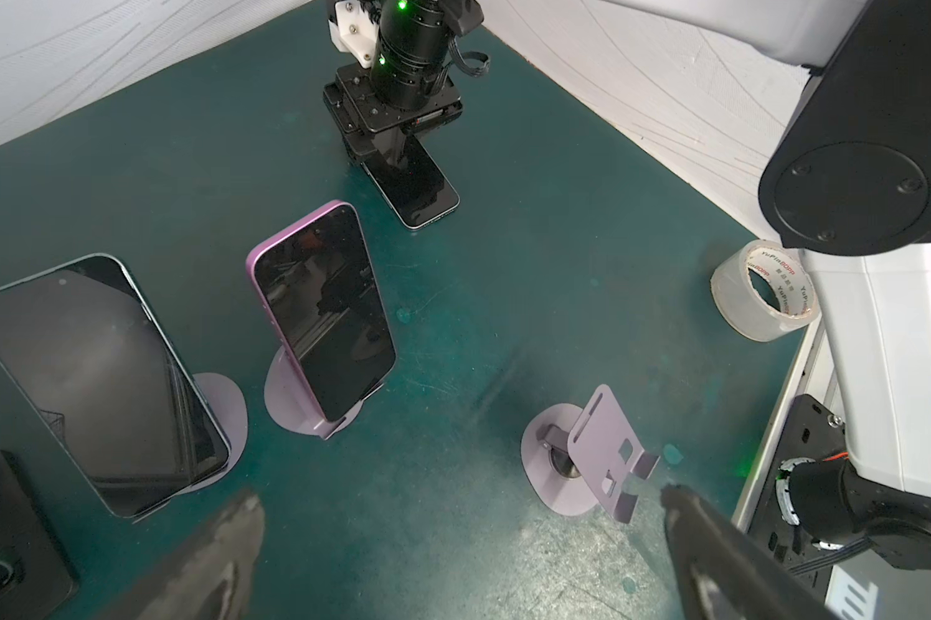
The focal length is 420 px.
Q1. To back away from the purple phone, should the gripper move toward the left or right side of the image?
A1. right

Q2. To drag the purple phone toward the middle of the image, which side of it do you hold, left or right?
A2. right

